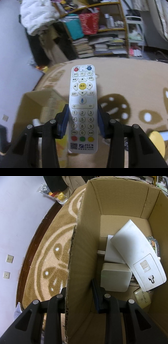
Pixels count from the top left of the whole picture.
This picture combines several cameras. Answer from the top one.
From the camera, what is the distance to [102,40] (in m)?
0.844

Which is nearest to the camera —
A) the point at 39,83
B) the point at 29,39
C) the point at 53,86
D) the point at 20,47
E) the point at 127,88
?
the point at 127,88

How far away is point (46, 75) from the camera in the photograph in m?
0.481

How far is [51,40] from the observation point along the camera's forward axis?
83.0 cm

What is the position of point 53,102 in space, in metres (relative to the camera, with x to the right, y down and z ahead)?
(-0.068, 0.042, 0.165)

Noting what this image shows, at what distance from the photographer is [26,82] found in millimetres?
933

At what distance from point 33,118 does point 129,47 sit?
3.497 ft

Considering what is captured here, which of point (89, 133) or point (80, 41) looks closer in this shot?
point (89, 133)

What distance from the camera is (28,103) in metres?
0.222

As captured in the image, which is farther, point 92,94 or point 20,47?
point 20,47

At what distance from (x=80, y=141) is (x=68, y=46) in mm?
1152

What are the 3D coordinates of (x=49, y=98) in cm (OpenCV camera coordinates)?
(-10.4, 4.2, 21.8)

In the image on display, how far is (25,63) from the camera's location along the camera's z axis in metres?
0.881

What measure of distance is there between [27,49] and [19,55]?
0.502 feet

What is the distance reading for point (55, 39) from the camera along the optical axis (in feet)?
2.842

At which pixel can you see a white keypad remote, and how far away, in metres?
(83, 108), 0.109 metres

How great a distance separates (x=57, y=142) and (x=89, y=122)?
11.4 cm

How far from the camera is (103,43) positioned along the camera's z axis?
2.848 feet

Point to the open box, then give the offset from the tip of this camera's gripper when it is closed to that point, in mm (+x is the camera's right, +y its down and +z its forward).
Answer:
(36, 103), offset (-180, 34, 129)
